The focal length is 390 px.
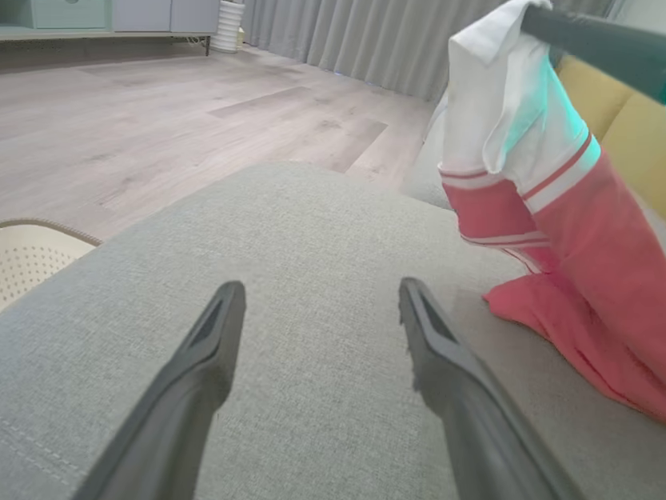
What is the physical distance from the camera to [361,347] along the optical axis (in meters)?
0.273

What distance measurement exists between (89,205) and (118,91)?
1.039 meters

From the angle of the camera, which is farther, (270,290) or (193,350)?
(270,290)

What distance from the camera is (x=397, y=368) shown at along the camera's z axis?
265 mm

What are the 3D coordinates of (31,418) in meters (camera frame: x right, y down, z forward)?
(-0.168, 0.094, 0.204)

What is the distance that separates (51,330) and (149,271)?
76 mm

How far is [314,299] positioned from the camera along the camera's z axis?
303 mm

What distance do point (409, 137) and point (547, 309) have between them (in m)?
2.195

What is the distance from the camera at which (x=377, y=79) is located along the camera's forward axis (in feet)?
11.963

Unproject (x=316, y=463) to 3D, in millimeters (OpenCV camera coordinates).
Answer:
(-9, 116, 208)

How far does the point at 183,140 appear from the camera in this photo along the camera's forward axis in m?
1.456

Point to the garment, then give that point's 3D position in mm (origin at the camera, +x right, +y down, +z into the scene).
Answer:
(576, 273), at (154, 15, 250)

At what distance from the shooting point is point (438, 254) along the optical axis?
0.399 meters

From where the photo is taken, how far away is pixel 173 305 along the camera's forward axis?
27.1 centimetres

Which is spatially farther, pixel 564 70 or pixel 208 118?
pixel 564 70

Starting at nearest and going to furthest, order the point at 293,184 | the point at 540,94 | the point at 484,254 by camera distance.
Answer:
1. the point at 540,94
2. the point at 484,254
3. the point at 293,184

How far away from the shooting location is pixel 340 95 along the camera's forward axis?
9.422 feet

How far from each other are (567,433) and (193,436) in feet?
0.880
